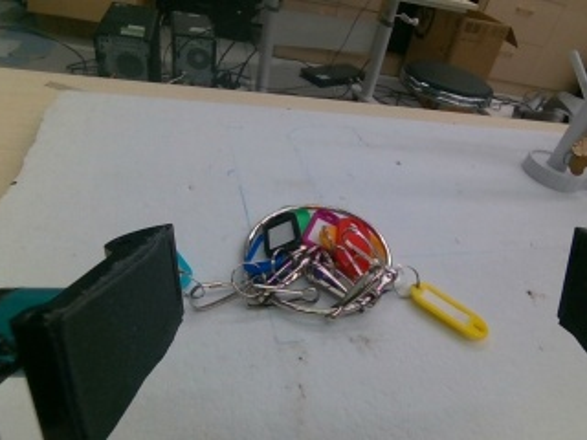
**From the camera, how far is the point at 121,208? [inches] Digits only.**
10

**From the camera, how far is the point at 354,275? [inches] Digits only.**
9

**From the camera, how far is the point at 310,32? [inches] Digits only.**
88

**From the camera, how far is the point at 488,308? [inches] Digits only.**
9

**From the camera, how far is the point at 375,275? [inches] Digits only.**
8

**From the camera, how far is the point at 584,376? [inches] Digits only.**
8

